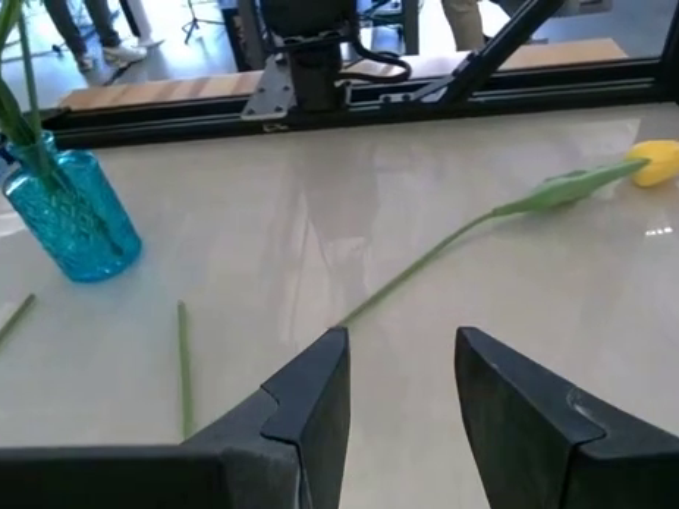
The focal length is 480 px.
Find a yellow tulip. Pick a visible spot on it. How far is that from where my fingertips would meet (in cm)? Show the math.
Where the fingertips would meet: pixel (402, 351), depth ≈ 11.0 cm
Yellow tulip: pixel (659, 162), depth ≈ 35.6 cm
Forward = object depth - fingertip depth = 35.6 - 11.0 = 24.6 cm
Right of the fingertips ≈ 21.7 cm
Down from the fingertips ≈ -9.9 cm
Distance = sqrt(forward^2 + right^2 + down^2) = sqrt(24.6^2 + 21.7^2 + (-9.9)^2) = 34.3 cm
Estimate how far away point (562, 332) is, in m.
0.288
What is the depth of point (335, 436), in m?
0.084
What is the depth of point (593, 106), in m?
0.478
